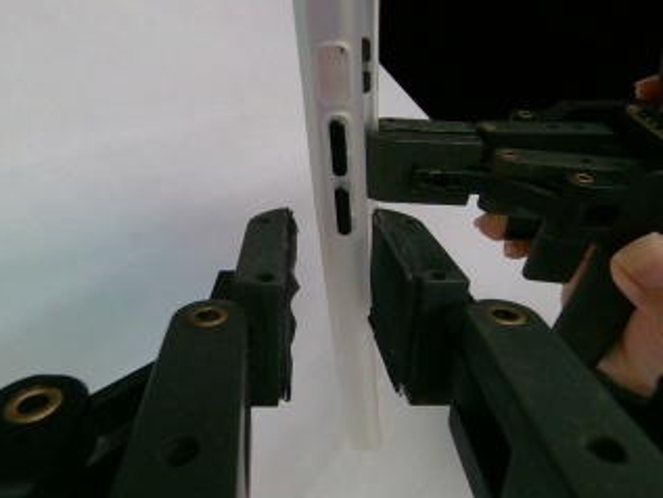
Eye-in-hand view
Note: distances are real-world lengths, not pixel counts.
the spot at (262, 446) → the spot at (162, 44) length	11.1in.
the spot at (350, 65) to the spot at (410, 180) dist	3.0in.
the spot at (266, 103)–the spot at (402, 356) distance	12.2in.
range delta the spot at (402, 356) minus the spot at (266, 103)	-10.7in.
